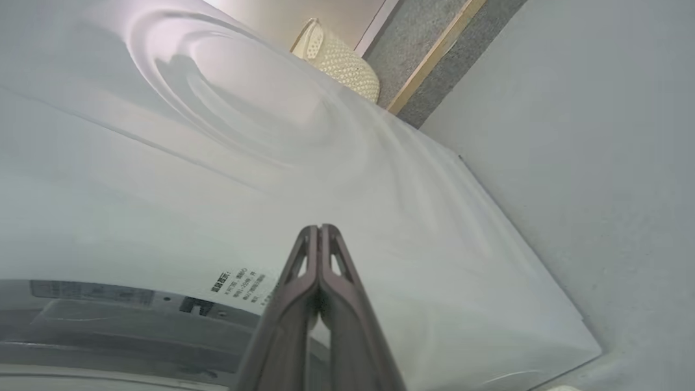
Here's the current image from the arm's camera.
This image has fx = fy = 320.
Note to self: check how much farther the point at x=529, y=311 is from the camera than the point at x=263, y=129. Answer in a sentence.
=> The camera's distance to the point at x=529, y=311 is greater than its distance to the point at x=263, y=129 by 2.7 inches.
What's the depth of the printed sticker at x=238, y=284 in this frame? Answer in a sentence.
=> The estimated depth of the printed sticker at x=238, y=284 from the camera is 7.6 inches.
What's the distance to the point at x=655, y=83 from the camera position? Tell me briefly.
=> The point at x=655, y=83 is at a depth of 19.0 inches.
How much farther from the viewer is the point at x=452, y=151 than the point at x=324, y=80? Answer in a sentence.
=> Subtracting the depth of the point at x=324, y=80 from that of the point at x=452, y=151 gives 7.4 inches.
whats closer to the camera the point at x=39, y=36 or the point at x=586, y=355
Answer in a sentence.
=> In the comparison between the point at x=39, y=36 and the point at x=586, y=355, the closer to the camera is the point at x=39, y=36.
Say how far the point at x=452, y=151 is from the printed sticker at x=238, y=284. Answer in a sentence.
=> Measured in 3D, the distance from the point at x=452, y=151 to the printed sticker at x=238, y=284 is 24.4 inches.
